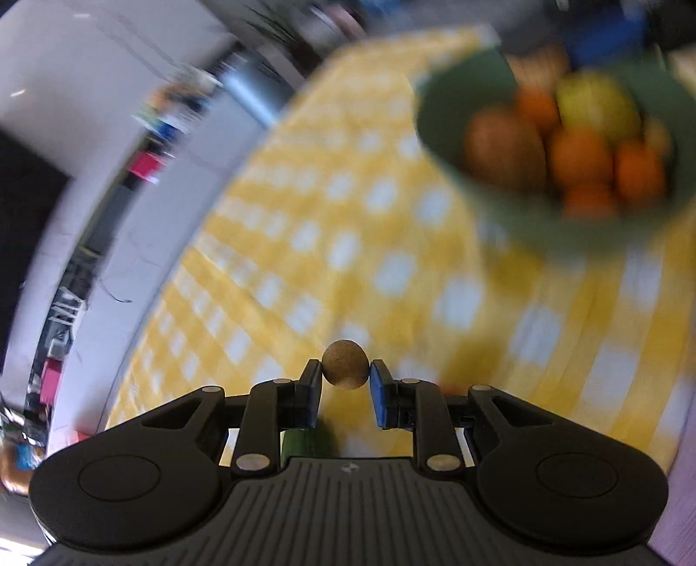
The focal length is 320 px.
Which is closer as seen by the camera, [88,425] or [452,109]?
[452,109]

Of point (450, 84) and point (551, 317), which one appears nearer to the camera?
point (551, 317)

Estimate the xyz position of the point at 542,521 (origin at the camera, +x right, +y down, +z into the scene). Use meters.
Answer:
(0.033, 0.040, 0.038)

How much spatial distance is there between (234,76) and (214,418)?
154.0 centimetres

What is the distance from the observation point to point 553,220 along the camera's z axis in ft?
0.365

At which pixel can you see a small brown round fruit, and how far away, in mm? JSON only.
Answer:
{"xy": [345, 364], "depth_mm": 137}

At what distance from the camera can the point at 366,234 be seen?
0.260m

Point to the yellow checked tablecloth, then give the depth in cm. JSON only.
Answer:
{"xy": [305, 261], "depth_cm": 28.6}

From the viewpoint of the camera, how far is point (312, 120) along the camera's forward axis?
15.85 inches

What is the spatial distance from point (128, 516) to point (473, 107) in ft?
0.899

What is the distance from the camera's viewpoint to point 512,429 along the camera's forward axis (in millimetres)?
68

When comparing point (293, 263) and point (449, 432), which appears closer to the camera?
point (449, 432)

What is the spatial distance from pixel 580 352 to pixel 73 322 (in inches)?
77.37

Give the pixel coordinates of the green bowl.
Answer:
(513, 227)

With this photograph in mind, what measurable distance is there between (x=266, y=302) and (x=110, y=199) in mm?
1678

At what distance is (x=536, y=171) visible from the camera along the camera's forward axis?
0.158 metres

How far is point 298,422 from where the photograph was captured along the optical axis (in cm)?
10.3

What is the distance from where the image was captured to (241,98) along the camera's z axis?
1.270m

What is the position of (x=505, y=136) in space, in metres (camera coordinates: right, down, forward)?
(0.087, -0.087, 0.153)

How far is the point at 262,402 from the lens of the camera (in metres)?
0.089
